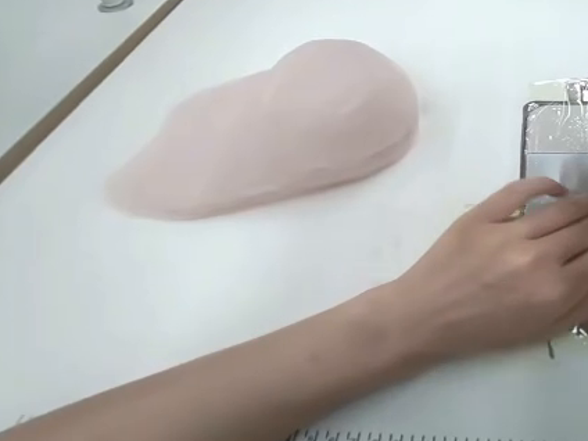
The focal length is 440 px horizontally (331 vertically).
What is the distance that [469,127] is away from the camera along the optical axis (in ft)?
0.982

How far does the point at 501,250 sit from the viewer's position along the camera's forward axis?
19.2 centimetres

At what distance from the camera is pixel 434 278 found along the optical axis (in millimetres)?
214

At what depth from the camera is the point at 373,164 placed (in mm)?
301

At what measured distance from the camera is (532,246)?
186 mm

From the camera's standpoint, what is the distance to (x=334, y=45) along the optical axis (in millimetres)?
325
